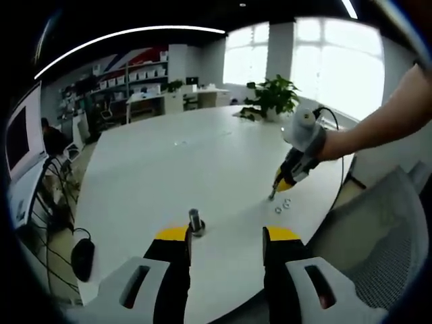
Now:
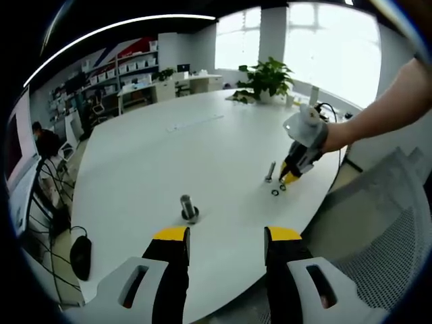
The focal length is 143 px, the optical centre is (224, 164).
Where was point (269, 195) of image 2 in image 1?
[272, 212]
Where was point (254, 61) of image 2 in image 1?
[261, 77]
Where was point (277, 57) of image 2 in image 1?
[285, 74]
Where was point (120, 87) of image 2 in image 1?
[129, 95]
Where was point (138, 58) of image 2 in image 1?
[148, 67]
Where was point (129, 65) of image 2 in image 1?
[139, 74]
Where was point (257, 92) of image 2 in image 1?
[264, 110]
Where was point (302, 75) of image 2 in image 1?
[308, 92]
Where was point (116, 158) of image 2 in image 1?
[123, 166]
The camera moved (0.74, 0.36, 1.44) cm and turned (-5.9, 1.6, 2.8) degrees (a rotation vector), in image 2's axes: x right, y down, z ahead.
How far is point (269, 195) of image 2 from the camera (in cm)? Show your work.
Match in image 1: (272, 212)
Lens distortion: small
Corrected for the turn = (272, 212) rotated by (5.9, -1.6, -2.8) degrees = (268, 194)
Disparity in x = 268 - 269 = -1 px, too small to triangulate
Depth ≈ 32.8 cm
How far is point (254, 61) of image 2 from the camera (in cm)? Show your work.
Match in image 1: (261, 77)
Lens distortion: too large to triangulate
Depth ≈ 272.0 cm
